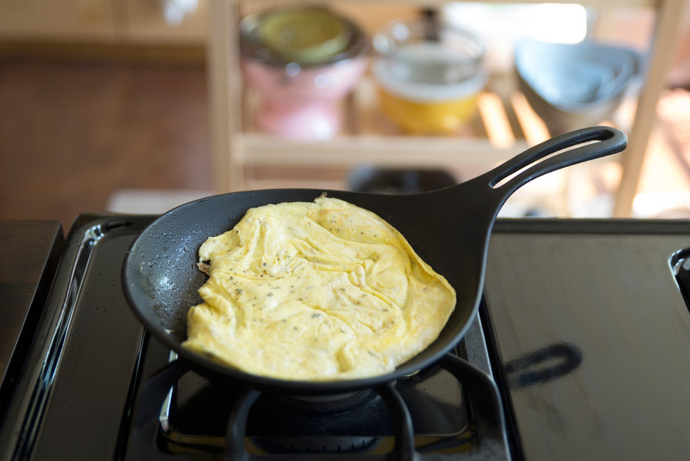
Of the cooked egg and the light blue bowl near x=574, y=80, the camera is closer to the cooked egg.
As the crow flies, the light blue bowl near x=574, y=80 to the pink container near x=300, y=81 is 0.4m.
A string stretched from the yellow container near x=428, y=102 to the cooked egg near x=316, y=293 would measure 0.6m.
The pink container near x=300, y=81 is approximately 0.2m in width.
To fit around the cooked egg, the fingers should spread 0.2m.
